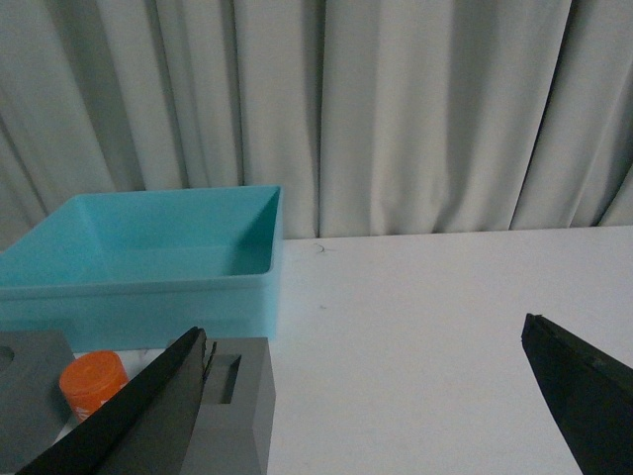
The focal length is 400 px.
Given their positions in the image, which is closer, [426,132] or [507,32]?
[507,32]

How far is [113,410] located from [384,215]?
59.9 centimetres

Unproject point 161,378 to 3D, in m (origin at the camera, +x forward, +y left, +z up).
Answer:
(0.078, 0.031, -0.027)

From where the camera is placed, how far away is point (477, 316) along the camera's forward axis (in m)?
0.48

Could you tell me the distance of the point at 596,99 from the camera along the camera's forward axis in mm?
533

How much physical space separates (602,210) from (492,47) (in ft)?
1.16

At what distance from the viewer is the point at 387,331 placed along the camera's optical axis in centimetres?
46.9

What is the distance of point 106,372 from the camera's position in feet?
1.05

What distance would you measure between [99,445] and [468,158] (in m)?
0.61

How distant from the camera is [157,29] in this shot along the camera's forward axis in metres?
0.49

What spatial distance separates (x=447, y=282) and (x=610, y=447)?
486mm

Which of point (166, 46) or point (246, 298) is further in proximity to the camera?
point (166, 46)

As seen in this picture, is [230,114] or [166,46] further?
[230,114]

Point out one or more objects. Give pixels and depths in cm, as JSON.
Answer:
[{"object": "cylinder", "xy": [95, 385], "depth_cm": 31.1}, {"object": "rectangular-recess cube", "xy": [237, 406], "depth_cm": 29.3}, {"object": "box", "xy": [149, 268], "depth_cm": 59.1}]

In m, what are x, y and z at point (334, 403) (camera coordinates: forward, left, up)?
(0.386, -0.018, -0.158)

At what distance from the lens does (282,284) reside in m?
0.55

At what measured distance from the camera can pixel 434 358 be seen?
1.411 ft

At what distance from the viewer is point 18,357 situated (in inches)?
13.32
